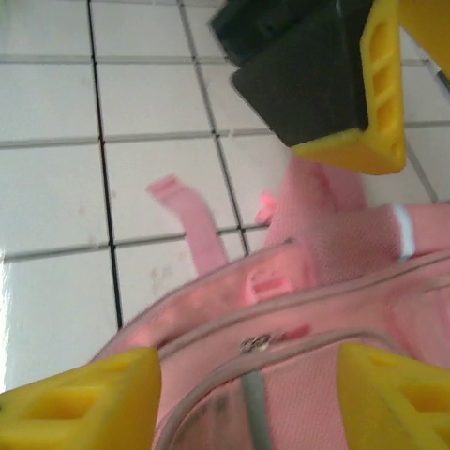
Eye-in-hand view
Question: Seen from the camera, would moving rightward make the gripper's sideways miss of the grey-white reflective strip at (409, 246) worse?
Answer: No.

Question: Is the grey-white reflective strip at (409, 246) neither left of the centre nor in the exact middle of the photo?
Answer: Yes.

Question: If they were matching objects, which would take up fewer pixels in this wrist-camera shot, the grey strip at (252, 382) or the pink strap at (208, 253)?
Answer: The pink strap.

